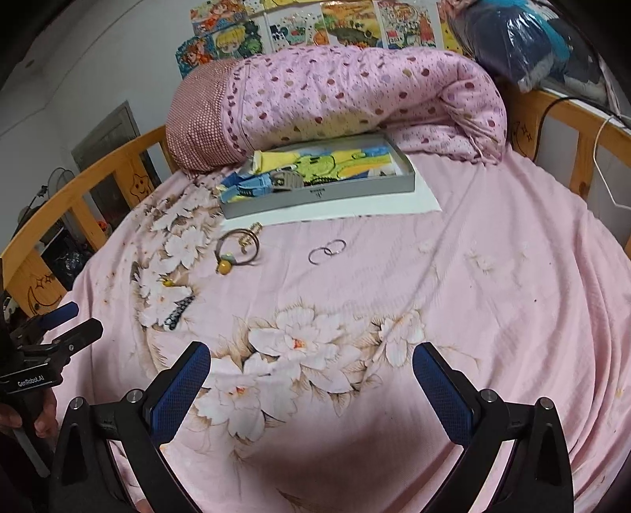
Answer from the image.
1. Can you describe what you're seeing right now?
Gripper jaws with dark blue pads reach over a bed with a pink sheet, where a few hair ties and small accessories lie in front of a grey box of colourful items and a rolled-up pink quilt, with bright pictures on the wall behind.
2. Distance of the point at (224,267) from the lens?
About 12.2 in.
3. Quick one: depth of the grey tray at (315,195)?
About 15.2 in.
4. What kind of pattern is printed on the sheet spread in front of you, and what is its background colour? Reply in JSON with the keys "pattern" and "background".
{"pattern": "floral", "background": "pink"}
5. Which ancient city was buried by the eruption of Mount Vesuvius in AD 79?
Pompeii was buried by that eruption, along with nearby towns such as Herculaneum.
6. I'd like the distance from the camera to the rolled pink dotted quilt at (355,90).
About 15.5 in.
